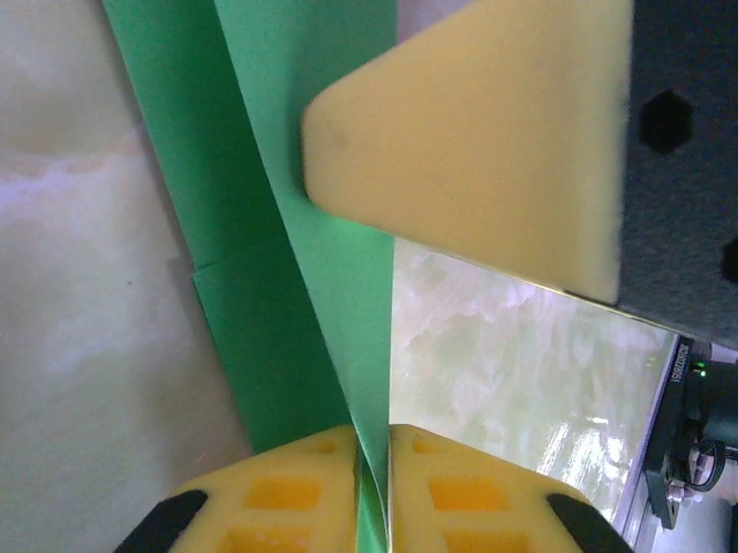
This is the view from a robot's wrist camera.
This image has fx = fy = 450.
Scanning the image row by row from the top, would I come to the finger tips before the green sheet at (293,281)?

No

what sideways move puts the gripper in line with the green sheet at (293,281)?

Left by 1.5cm

